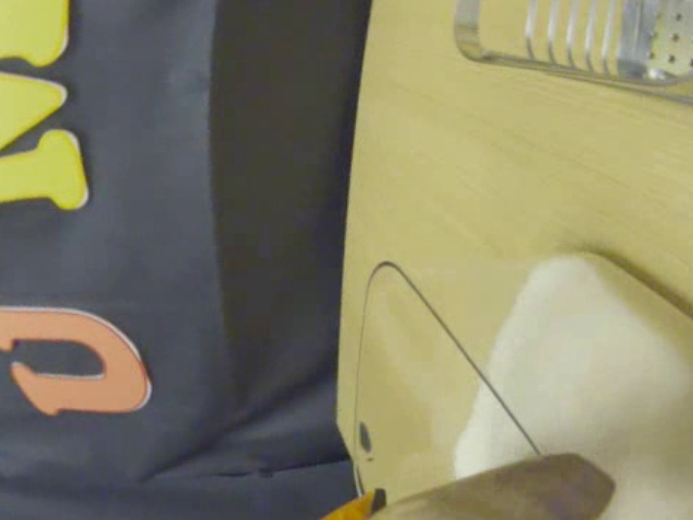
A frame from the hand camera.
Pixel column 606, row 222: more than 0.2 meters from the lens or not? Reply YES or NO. YES
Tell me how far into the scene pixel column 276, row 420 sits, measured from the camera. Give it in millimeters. Somewhere near 932 millimeters.
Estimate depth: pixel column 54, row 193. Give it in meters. Somewhere near 0.515 meters.
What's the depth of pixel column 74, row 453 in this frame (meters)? That's 0.833 meters.
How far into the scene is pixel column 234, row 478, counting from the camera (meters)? 0.991 meters, roughly.
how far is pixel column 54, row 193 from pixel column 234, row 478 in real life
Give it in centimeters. Approximately 82.8 centimeters.
